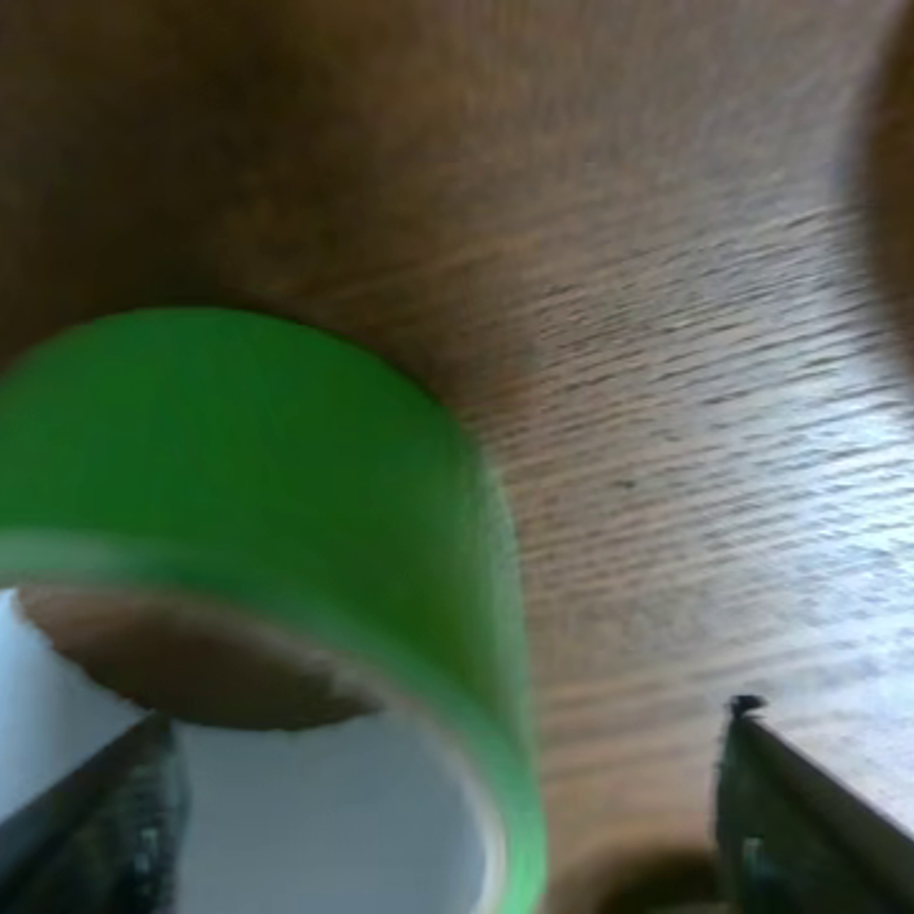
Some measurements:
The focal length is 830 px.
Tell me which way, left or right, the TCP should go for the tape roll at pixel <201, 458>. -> Left.
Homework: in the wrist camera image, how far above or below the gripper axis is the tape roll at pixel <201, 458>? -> 0.038 metres up.
